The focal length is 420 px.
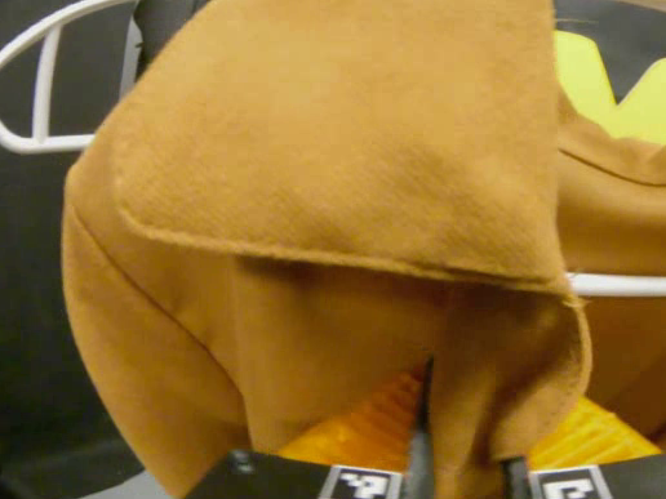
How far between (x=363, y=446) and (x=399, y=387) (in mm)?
27

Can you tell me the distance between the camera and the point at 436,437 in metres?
0.095

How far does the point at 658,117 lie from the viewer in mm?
430

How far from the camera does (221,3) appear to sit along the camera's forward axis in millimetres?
72

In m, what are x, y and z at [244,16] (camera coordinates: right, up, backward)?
(-0.022, 0.050, -0.069)

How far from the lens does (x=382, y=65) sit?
0.194 feet

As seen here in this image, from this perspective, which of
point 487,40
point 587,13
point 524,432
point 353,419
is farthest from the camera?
point 587,13

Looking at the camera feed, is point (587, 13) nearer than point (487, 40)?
No

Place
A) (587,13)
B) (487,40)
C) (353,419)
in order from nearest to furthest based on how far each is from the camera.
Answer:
(487,40)
(353,419)
(587,13)

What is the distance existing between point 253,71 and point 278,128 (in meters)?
0.015

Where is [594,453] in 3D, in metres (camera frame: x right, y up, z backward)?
(0.053, -0.058, -0.071)

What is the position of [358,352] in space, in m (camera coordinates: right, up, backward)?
(0.006, -0.035, -0.119)

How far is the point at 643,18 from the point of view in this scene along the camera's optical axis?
38.9cm

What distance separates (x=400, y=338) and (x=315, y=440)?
0.042 meters

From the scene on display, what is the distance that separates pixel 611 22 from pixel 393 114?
645 mm

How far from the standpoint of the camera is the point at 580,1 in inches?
16.91

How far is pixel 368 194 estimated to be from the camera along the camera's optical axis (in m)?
0.054

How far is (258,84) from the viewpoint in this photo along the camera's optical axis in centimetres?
6.3

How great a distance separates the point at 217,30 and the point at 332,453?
108 millimetres

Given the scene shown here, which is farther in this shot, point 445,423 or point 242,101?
point 445,423

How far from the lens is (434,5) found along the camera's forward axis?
0.191ft
